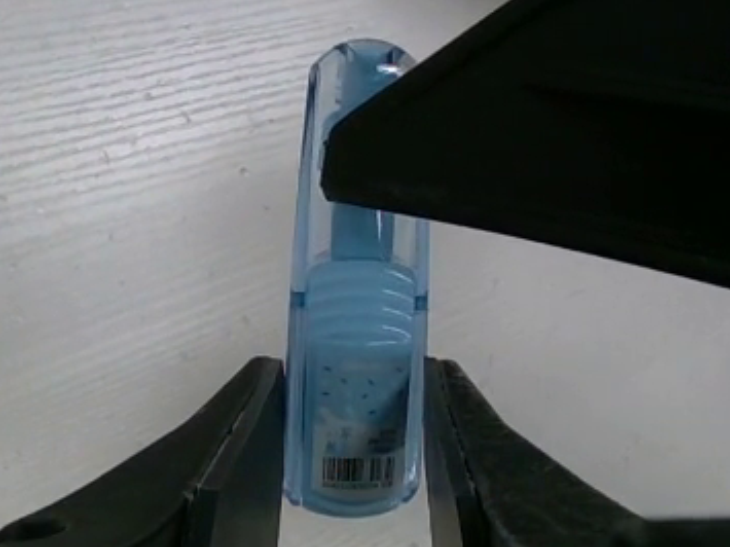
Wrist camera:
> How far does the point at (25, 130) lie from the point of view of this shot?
It's 9.8 inches away.
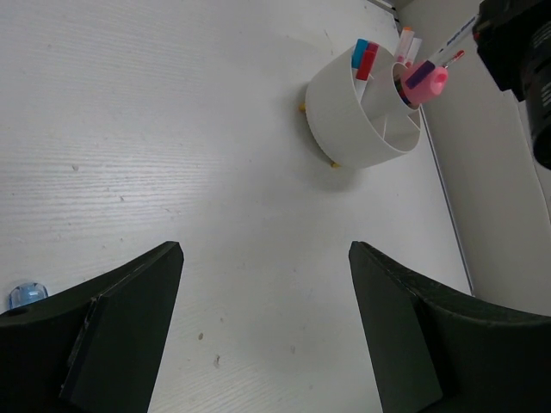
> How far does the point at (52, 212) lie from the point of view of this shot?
It's 9.6 inches away.
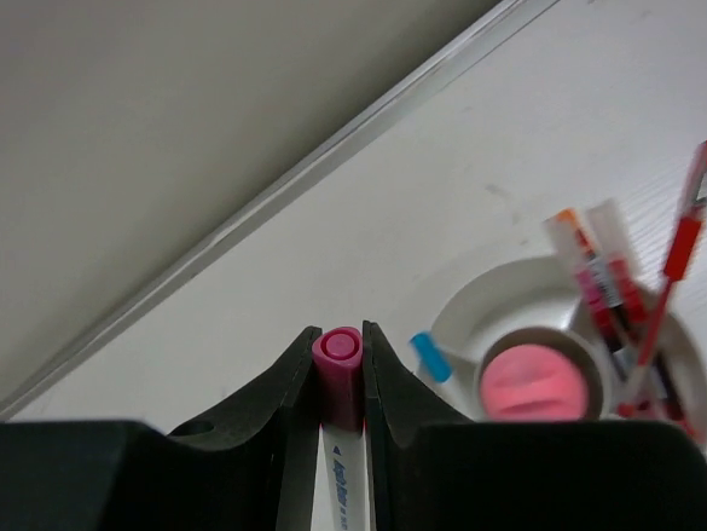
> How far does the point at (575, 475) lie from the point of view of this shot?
It's 1.2 inches away.
